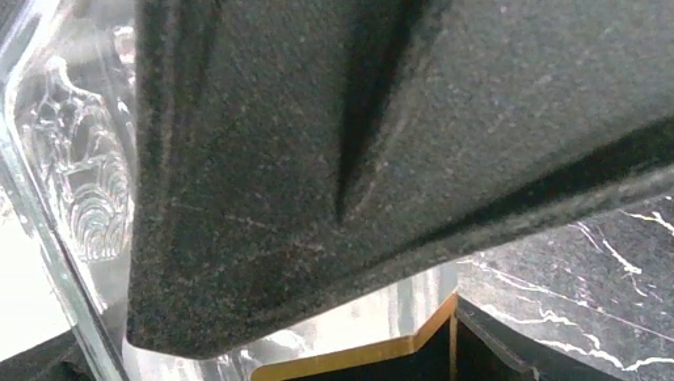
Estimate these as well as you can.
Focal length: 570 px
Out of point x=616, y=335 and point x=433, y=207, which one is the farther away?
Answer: point x=616, y=335
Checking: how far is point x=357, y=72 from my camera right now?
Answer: 2.2 inches
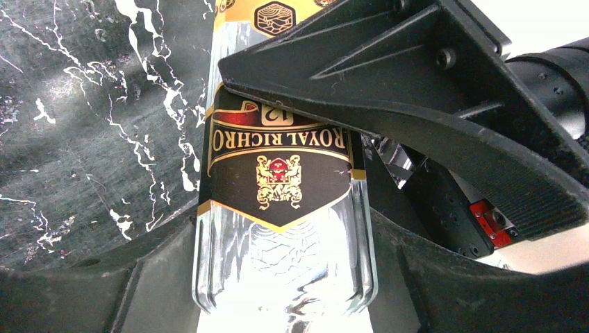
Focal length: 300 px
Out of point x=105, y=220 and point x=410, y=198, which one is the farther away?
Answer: point x=105, y=220
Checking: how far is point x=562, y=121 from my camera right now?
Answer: 4.8 inches
